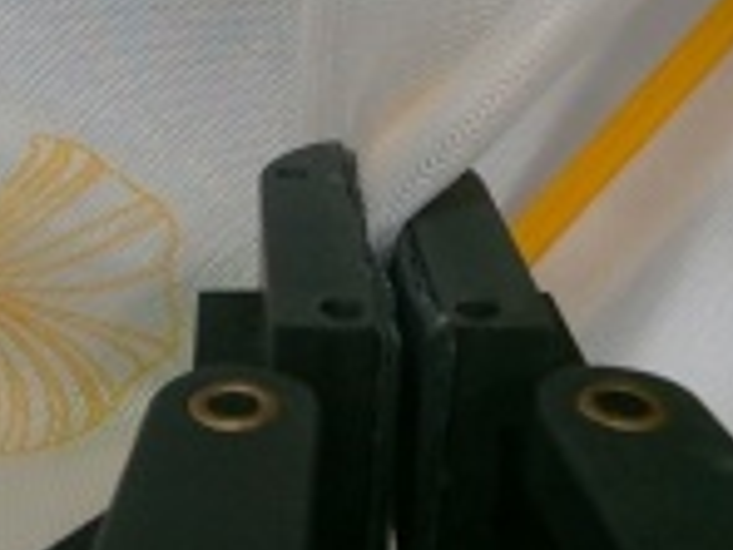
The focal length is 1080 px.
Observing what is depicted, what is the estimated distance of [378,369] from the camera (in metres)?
0.080

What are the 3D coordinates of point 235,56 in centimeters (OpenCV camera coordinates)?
(-1.9, -3.2, 15.5)

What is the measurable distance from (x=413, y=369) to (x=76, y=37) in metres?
0.095

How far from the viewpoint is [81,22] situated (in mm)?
155

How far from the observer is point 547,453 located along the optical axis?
7.0cm

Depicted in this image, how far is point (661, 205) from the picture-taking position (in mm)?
123

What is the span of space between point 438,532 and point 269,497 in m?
0.022

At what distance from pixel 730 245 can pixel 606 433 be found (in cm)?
6.9

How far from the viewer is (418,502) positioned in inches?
3.27

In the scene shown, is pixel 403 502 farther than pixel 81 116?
No

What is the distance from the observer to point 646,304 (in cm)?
12.0

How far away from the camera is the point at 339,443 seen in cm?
8.0

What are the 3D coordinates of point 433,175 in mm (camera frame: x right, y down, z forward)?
(6, -9, 98)

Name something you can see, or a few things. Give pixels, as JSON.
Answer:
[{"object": "yellow hem", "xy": [685, 66]}]

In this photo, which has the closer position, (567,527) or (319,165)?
(567,527)

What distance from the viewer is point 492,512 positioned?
8.1cm
